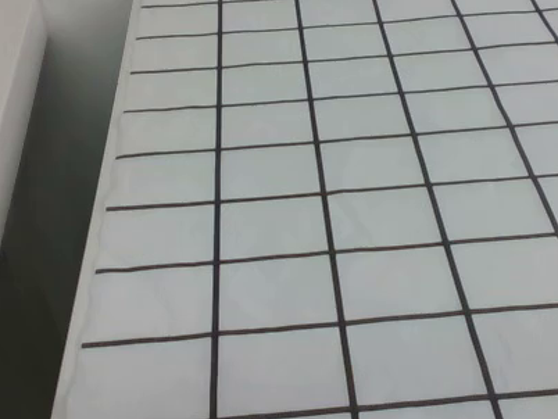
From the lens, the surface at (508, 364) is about 31.7 centimeters away.
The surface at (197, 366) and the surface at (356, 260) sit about 8.5 centimeters from each other.
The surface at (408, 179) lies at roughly 40.6 centimeters from the camera.
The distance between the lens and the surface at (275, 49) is 51.0 centimeters.
